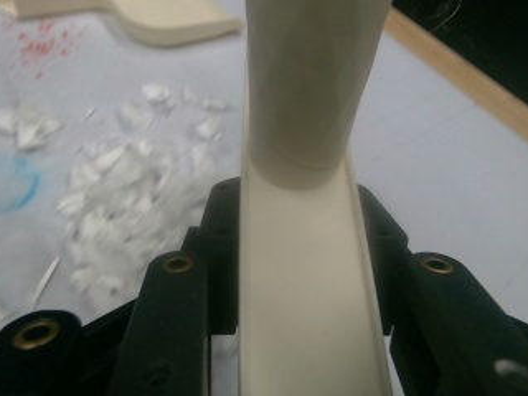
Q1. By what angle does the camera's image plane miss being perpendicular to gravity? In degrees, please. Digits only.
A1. 37

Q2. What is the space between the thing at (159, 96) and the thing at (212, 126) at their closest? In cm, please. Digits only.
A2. 2.3

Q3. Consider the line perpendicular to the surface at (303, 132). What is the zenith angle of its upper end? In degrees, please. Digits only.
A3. 88

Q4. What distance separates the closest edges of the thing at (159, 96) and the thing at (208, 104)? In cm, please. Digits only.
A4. 2.1

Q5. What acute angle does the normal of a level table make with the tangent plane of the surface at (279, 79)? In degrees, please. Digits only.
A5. 4

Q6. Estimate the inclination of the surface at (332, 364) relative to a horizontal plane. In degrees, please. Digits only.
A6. 10

